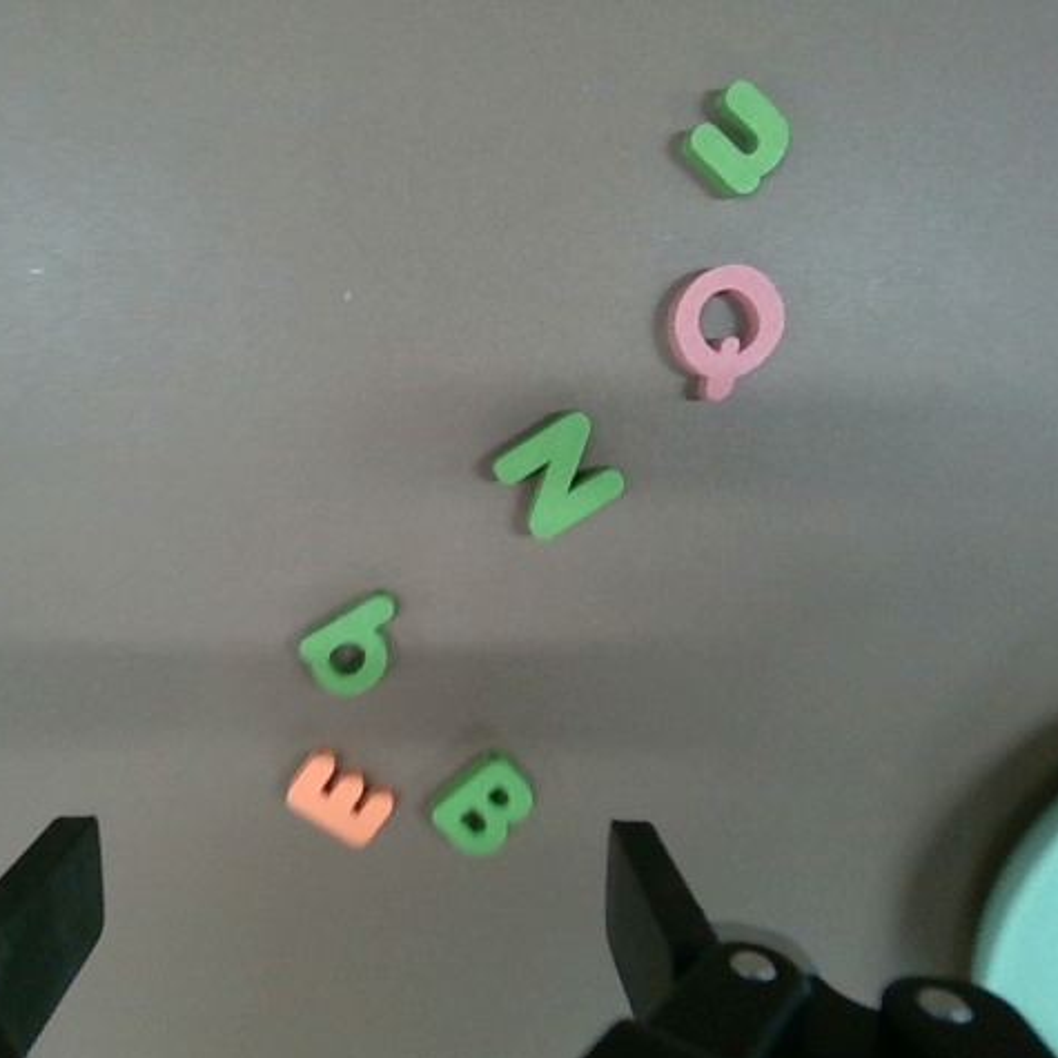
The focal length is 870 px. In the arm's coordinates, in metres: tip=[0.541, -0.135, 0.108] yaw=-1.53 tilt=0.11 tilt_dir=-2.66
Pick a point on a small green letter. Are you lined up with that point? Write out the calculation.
Small green letter: at (344, 655)
Spot straight below the gripper: (358, 677)
Error right in the image ≈ -0.004 m
Error up in the image ≈ 0.005 m
Image right, in the arm's axes = (cos(yaw), sin(yaw)) = (cos(-1.53), sin(-1.53)) = (0.041, -0.999)
Image up, in the arm's axes = (-sin(yaw), cos(yaw)) = (0.999, 0.041)
Move = error right * image right + error up * image up = -0.004 * (0.041, -0.999) + 0.005 * (0.999, 0.041) = (0.005, 0.004) m
Target = tip + move = (0.541, -0.135) + (0.005, 0.004) = (0.546, -0.131) m
Length of the move = sqrt(0.005^2 + 0.004^2) = 0.006 m
Lined up (within 0.02 m)? 0.006 < 0.02, so yes
